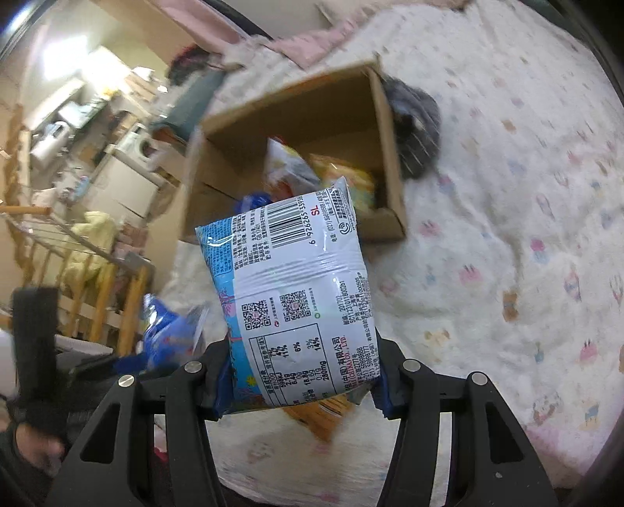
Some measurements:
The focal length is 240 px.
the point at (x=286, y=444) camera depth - 7.3 inches
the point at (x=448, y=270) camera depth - 7.9 inches
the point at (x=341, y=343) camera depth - 3.2 inches
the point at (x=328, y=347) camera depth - 3.2 inches
